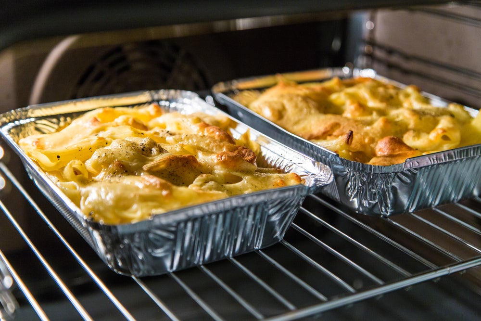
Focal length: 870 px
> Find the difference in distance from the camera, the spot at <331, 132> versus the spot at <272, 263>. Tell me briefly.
Roughly 0.121 metres farther from the camera.
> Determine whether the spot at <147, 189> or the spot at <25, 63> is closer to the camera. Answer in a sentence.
It's the spot at <147, 189>.
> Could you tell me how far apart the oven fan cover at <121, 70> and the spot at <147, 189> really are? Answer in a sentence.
The distance is about 0.287 metres.
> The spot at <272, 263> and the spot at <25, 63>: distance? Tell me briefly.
Approximately 0.340 metres.
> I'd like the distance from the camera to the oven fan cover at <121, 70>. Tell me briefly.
Looks like 0.866 metres.
